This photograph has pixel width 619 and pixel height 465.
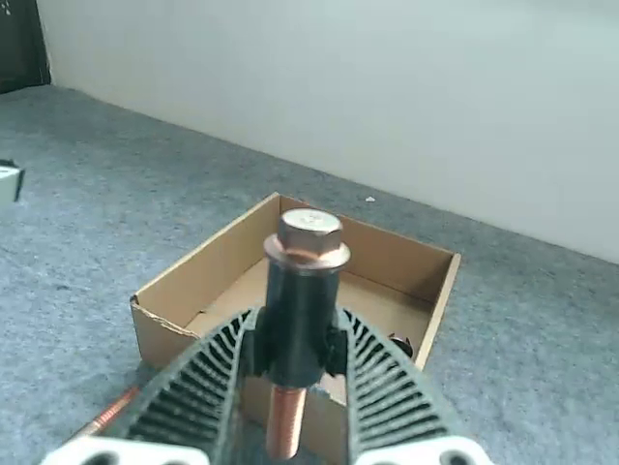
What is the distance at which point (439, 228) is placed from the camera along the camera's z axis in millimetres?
435

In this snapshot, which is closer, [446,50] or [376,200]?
[446,50]

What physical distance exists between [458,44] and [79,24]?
51.8 cm

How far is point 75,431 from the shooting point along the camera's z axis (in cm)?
22.0

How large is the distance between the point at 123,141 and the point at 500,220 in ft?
1.459

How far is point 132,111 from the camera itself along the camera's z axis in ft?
2.058

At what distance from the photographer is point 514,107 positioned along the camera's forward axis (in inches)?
15.48

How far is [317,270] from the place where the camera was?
102 millimetres

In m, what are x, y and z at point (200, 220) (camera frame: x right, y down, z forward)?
(-0.110, -0.011, 0.401)

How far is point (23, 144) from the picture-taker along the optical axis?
500 millimetres

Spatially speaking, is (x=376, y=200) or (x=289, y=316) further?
(x=376, y=200)

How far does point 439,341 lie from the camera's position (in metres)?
0.302

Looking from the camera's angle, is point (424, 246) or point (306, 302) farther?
point (424, 246)

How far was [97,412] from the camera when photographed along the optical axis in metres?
0.230

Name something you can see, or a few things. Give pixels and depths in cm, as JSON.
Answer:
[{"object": "sleeved bolt", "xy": [309, 243], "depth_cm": 10.3}]

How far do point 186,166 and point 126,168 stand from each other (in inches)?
2.45

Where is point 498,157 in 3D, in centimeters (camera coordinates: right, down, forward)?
(17.0, -7.2, 41.8)

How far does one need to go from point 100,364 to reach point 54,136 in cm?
38.6
